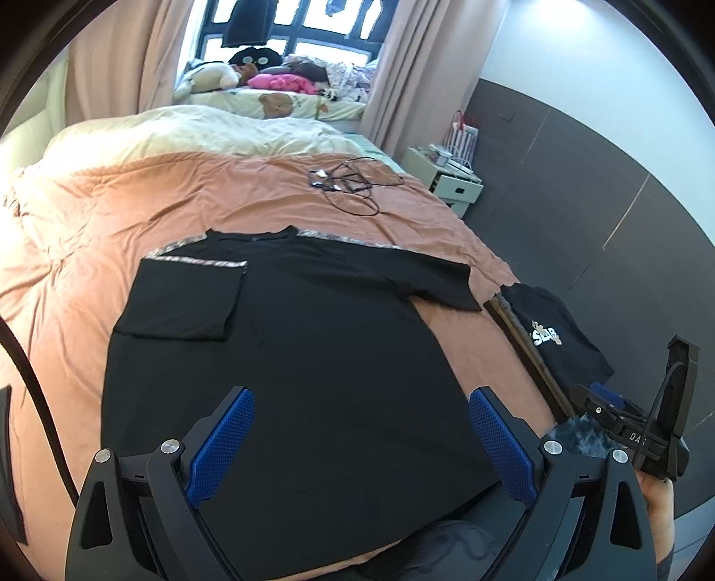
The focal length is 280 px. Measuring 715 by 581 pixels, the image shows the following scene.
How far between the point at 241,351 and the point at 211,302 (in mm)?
112

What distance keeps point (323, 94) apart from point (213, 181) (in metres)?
1.08

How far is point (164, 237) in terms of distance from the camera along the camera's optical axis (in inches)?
19.67

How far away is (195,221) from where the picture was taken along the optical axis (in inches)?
22.15

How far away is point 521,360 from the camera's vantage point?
52.6 cm

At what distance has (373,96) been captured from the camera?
47.76 inches

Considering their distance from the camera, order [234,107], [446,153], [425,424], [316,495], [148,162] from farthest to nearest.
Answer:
[446,153] > [234,107] > [148,162] > [425,424] > [316,495]

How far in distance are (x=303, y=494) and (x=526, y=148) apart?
1.86m

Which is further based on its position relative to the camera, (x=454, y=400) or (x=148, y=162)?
(x=148, y=162)

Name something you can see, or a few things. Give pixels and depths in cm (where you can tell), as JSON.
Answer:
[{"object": "orange bedspread", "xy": [112, 215]}, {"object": "black T-shirt", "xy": [313, 358], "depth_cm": 40.3}]

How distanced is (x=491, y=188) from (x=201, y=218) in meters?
1.67

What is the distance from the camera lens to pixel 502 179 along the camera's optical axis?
4.695 feet

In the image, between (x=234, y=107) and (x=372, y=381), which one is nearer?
(x=372, y=381)

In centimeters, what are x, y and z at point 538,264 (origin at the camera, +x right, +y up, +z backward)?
(107.1, 26.1, -137.3)

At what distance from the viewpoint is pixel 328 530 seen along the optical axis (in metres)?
0.24

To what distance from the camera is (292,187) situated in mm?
743

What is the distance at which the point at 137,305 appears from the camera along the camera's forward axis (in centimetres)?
36.5

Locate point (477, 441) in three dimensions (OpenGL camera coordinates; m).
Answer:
(0.185, -0.206, -0.364)
